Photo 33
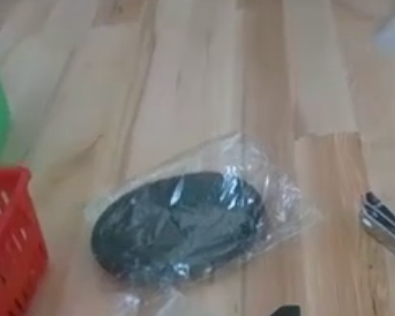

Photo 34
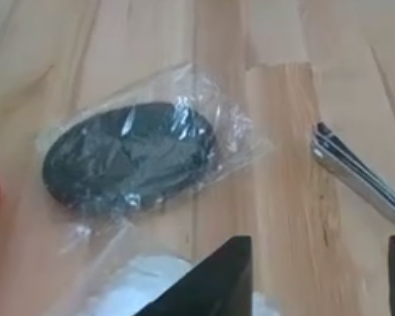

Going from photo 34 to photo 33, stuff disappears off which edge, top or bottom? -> bottom
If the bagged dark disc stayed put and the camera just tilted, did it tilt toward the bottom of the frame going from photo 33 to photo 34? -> yes
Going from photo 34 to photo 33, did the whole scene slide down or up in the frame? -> down
